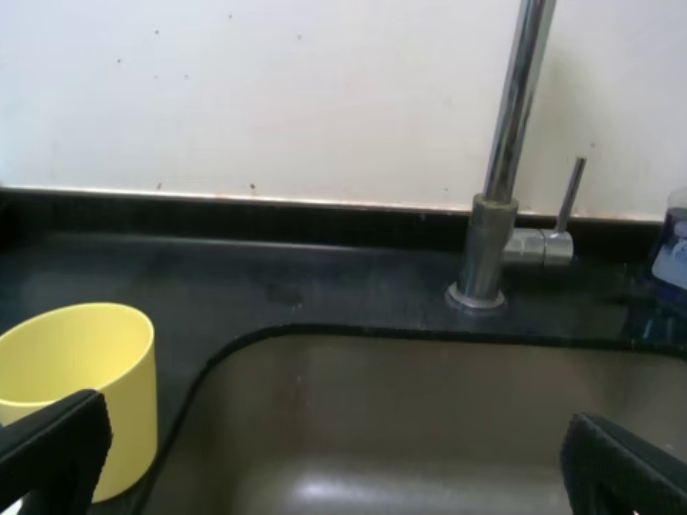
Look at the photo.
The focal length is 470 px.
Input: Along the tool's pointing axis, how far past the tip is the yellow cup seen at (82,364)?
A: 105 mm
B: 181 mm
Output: A
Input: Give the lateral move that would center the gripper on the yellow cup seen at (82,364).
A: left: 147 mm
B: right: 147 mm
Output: A
